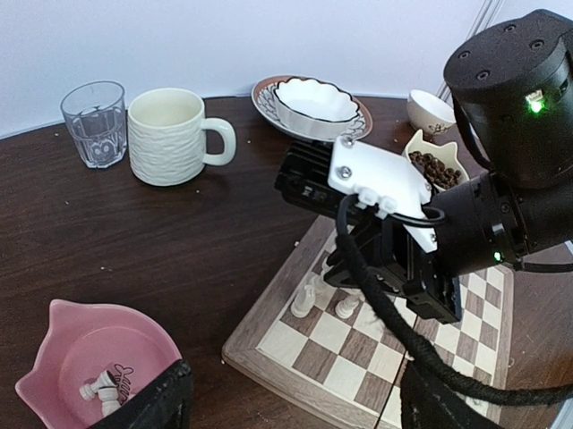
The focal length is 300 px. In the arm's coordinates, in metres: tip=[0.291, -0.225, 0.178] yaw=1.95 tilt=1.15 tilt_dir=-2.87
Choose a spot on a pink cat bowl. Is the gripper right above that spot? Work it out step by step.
Pink cat bowl: pixel (92, 339)
Spot straight below the gripper: (252, 412)
Gap right in the image: about -0.147 m
Gap up in the image: about 0.037 m
Image right, in the arm's axes = (cos(yaw), sin(yaw)) = (cos(1.95), sin(1.95)) = (-0.370, 0.929)
Image up, in the arm's axes = (-sin(yaw), cos(yaw)) = (-0.929, -0.370)
Move = gap right * image right + gap up * image up = -0.147 * (-0.370, 0.929) + 0.037 * (-0.929, -0.370) = (0.020, -0.150) m
Goal = tip + move = (0.291, -0.225) + (0.020, -0.150) = (0.311, -0.375) m
Length of the move = sqrt(0.020^2 + (-0.150)^2) = 0.151 m
Lined up (within 0.02 m)? 0.151 >= 0.02, so no
